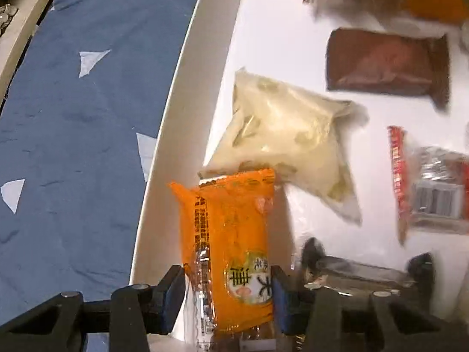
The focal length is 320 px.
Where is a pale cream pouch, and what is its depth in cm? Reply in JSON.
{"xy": [286, 139], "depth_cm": 16.8}
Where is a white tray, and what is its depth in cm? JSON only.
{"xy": [179, 75], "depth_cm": 18.7}
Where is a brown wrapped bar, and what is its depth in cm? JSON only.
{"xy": [387, 67], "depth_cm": 17.3}
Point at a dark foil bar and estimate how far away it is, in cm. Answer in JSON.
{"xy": [359, 272], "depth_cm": 15.0}
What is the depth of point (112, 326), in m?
0.076
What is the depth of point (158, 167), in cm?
18.0
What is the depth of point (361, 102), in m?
0.190
